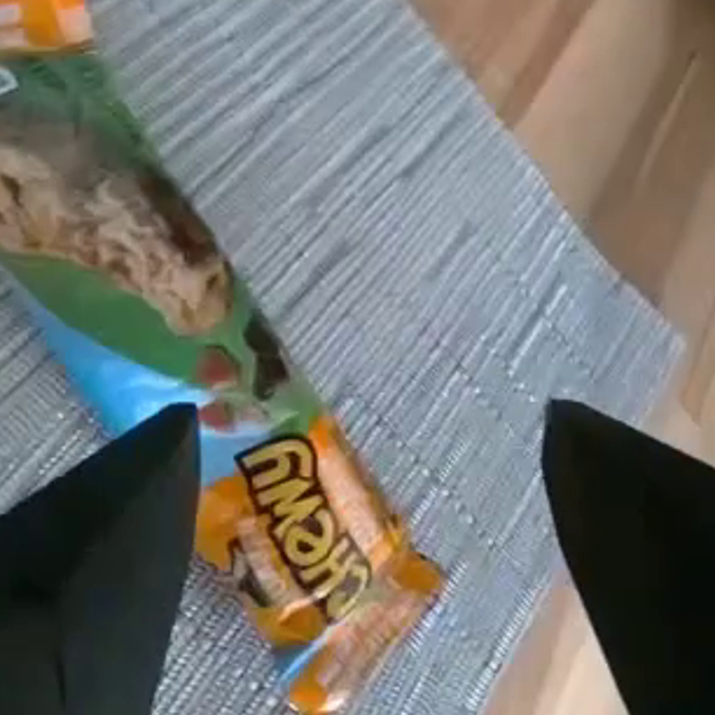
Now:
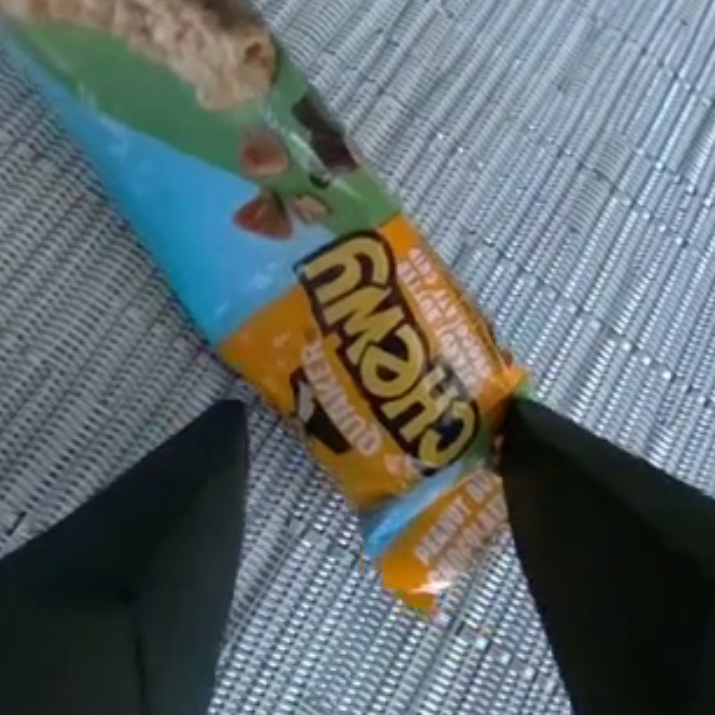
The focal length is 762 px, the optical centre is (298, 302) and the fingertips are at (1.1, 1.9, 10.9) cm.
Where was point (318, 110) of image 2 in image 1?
[265, 330]
